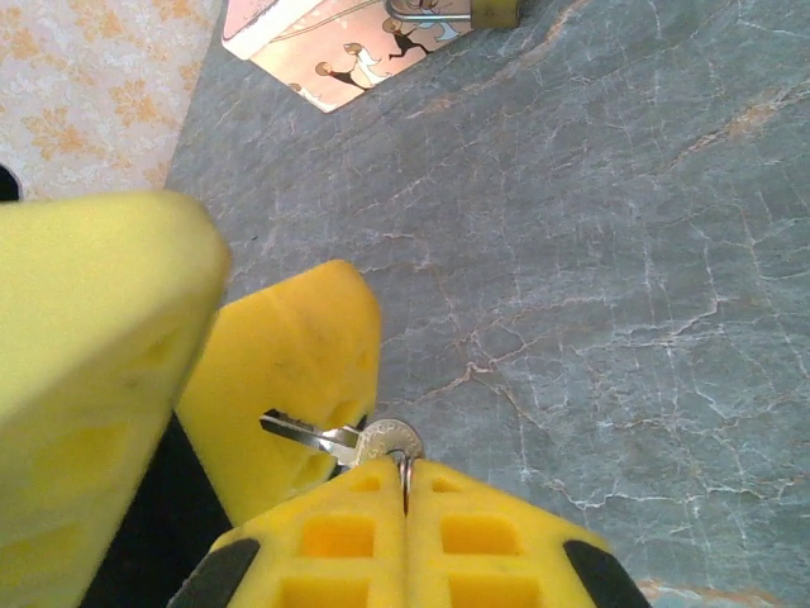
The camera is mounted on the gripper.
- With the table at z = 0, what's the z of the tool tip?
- I'd estimate 124 millimetres.
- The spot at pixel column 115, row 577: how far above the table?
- Its height is 152 millimetres.
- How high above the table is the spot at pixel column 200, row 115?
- It's 0 millimetres up.
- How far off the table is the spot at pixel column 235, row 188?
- It's 0 millimetres up.
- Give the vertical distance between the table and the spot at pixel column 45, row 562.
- Its height is 178 millimetres.
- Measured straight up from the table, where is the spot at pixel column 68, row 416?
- Its height is 184 millimetres.
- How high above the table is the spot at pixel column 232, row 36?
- Its height is 86 millimetres.
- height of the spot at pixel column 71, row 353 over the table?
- Its height is 186 millimetres.
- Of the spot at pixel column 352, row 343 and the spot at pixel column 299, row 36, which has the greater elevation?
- It's the spot at pixel column 352, row 343.
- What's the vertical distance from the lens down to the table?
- The camera is at 202 millimetres.
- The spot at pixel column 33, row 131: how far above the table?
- Its height is 110 millimetres.
